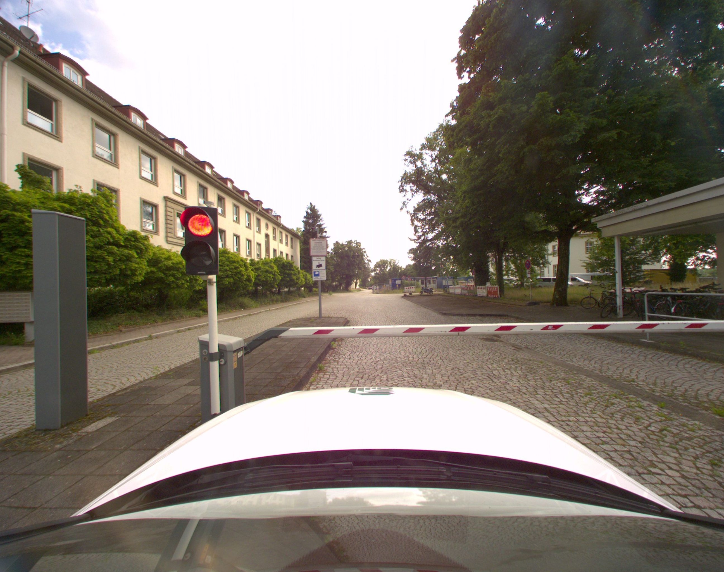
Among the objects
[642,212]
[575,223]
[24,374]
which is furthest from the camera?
[575,223]

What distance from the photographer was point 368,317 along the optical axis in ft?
45.0

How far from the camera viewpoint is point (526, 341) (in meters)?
7.66

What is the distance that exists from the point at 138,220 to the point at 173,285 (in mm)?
8262

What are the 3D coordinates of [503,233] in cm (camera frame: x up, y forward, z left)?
(367, 1963, -987)

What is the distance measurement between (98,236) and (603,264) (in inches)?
1798

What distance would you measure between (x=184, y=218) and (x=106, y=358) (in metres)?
7.52

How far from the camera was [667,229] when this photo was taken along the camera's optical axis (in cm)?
863

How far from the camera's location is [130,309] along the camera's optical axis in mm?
15671

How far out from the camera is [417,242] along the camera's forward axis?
4257 centimetres

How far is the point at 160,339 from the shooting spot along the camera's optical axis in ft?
32.0

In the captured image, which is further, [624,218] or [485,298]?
[485,298]

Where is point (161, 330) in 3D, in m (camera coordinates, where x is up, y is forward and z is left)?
(-1.93, 11.54, 8.74)

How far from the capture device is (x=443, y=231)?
92.5ft

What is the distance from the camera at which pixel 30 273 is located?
7.85 metres

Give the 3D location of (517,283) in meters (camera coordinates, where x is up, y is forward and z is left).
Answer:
(0.11, 41.72, -23.16)

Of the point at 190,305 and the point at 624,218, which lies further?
the point at 190,305

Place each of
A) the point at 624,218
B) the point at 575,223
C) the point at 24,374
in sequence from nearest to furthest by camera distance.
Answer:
the point at 24,374, the point at 624,218, the point at 575,223

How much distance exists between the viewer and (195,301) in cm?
2135

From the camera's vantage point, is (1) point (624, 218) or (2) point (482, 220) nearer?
(1) point (624, 218)

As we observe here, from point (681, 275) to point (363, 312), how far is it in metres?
39.0

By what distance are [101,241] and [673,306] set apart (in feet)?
59.8

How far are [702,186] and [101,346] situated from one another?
17677mm
